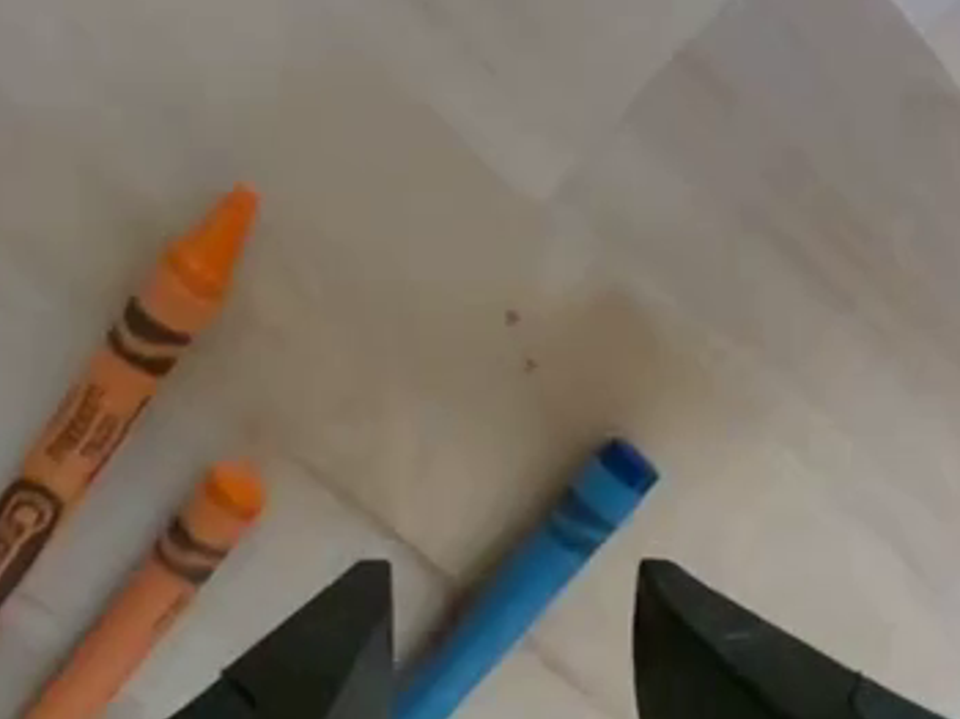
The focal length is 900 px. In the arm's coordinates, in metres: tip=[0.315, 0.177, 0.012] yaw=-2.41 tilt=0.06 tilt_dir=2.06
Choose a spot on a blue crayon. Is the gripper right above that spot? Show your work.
Blue crayon: at (613, 481)
Going straight down, the gripper lands at: (527, 567)
Gap right in the image ~ 0.011 m
Gap up in the image ~ 0.013 m
Image right, in the arm's axes = (cos(yaw), sin(yaw)) = (cos(-2.41), sin(-2.41)) = (-0.744, -0.668)
Image up, in the arm's axes = (-sin(yaw), cos(yaw)) = (0.668, -0.744)
Move = gap right * image right + gap up * image up = 0.011 * (-0.744, -0.668) + 0.013 * (0.668, -0.744) = (0.001, -0.017) m
Target = tip + move = (0.315, 0.177) + (0.001, -0.017) = (0.316, 0.160) m
Distance to move = sqrt(0.001**2 + (-0.017)**2) = 0.017 m
Lined up (within 0.02 m)? 0.017 < 0.02, so yes
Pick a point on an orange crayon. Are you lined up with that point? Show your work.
Orange crayon: at (174, 303)
Going straight down, the gripper lands at: (527, 567)
Gap right in the image ~ -0.042 m
Gap up in the image ~ 0.036 m
Image right, in the arm's axes = (cos(yaw), sin(yaw)) = (cos(-2.41), sin(-2.41)) = (-0.744, -0.668)
Image up, in the arm's axes = (-sin(yaw), cos(yaw)) = (0.668, -0.744)
Move = gap right * image right + gap up * image up = -0.042 * (-0.744, -0.668) + 0.036 * (0.668, -0.744) = (0.055, 0.001) m
Target = tip + move = (0.315, 0.177) + (0.055, 0.001) = (0.370, 0.178) m
Distance to move = sqrt(0.055**2 + 0.001**2) = 0.055 m
Lined up (within 0.02 m)? 0.055 >= 0.02, so no
